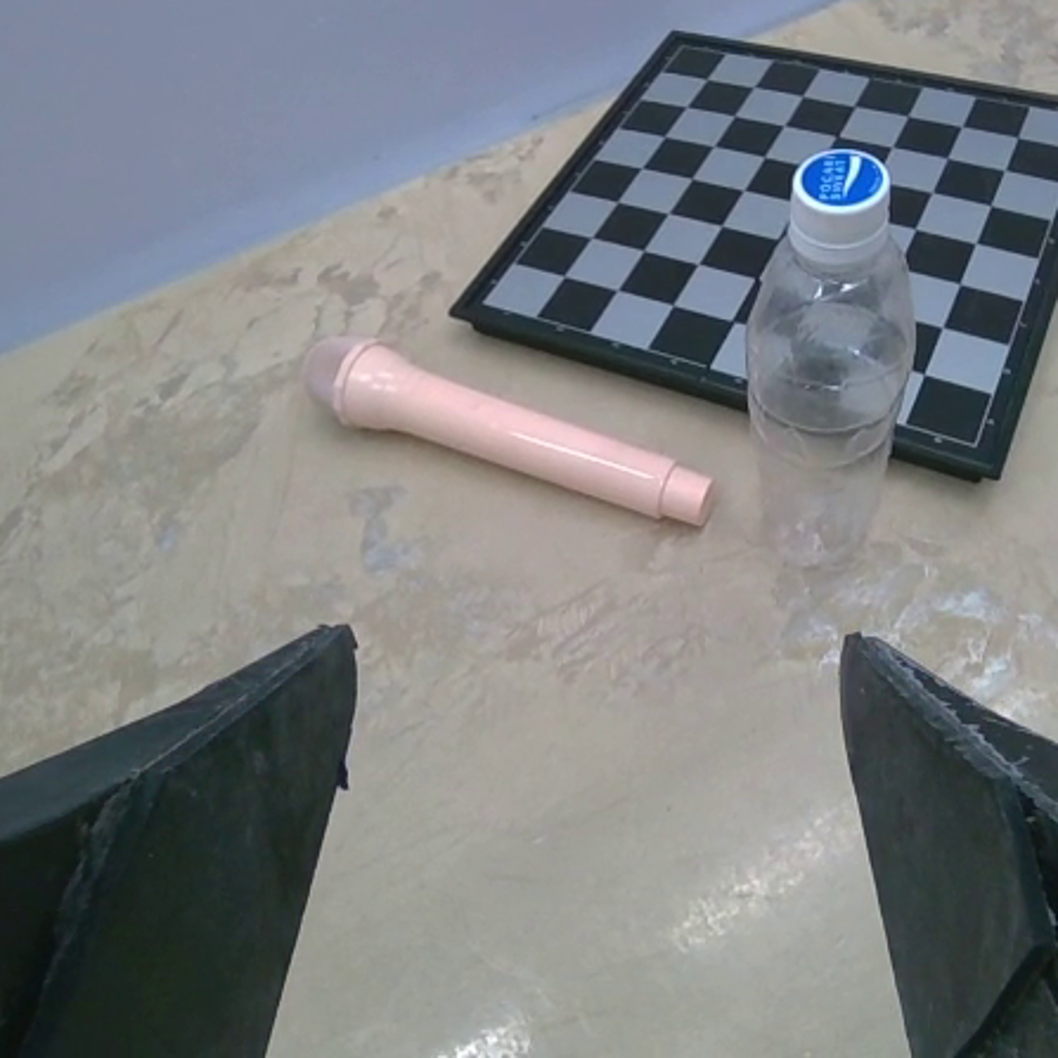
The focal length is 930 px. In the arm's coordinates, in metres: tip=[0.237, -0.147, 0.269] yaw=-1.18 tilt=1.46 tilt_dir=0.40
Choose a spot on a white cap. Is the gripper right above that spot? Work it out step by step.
White cap: at (839, 195)
Spot straight below the gripper: (698, 942)
Error right in the picture ≈ 0.062 m
Error up in the picture ≈ 0.169 m
Picture right, in the arm's axes = (cos(yaw), sin(yaw)) = (cos(-1.18), sin(-1.18)) = (0.381, -0.925)
Picture up, in the arm's axes = (-sin(yaw), cos(yaw)) = (0.925, 0.381)
Move = error right × picture right + error up × picture up = 0.062 × (0.381, -0.925) + 0.169 × (0.925, 0.381) = (0.180, 0.007) m
Target = tip + move = (0.237, -0.147) + (0.180, 0.007) = (0.417, -0.140) m
Distance to move = √(0.180² + 0.007²) = 0.180 m
Lined up (within 0.02 m)? 0.180 ≥ 0.02, so no
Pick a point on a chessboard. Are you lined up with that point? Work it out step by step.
Chessboard: at (628, 271)
Spot straight below the gripper: (698, 942)
Error right in the picture ≈ -0.026 m
Error up in the picture ≈ 0.357 m
Picture right, in the arm's axes = (cos(yaw), sin(yaw)) = (cos(-1.18), sin(-1.18)) = (0.381, -0.925)
Picture up, in the arm's axes = (-sin(yaw), cos(yaw)) = (0.925, 0.381)
Move = error right × picture right + error up × picture up = -0.026 × (0.381, -0.925) + 0.357 × (0.925, 0.381) = (0.320, 0.160) m
Target = tip + move = (0.237, -0.147) + (0.320, 0.160) = (0.557, 0.013) m
Distance to move = √(0.320² + 0.160²) = 0.358 m
Lined up (within 0.02 m)? 0.358 ≥ 0.02, so no
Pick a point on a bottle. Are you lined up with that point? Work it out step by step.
Bottle: at (834, 318)
Spot straight below the gripper: (698, 942)
Error right in the picture ≈ 0.062 m
Error up in the picture ≈ 0.159 m
Picture right, in the arm's axes = (cos(yaw), sin(yaw)) = (cos(-1.18), sin(-1.18)) = (0.381, -0.925)
Picture up, in the arm's axes = (-sin(yaw), cos(yaw)) = (0.925, 0.381)
Move = error right × picture right + error up × picture up = 0.062 × (0.381, -0.925) + 0.159 × (0.925, 0.381) = (0.171, 0.003) m
Target = tip + move = (0.237, -0.147) + (0.171, 0.003) = (0.408, -0.144) m
Distance to move = √(0.171² + 0.003²) = 0.171 m
Lined up (within 0.02 m)? 0.171 ≥ 0.02, so no
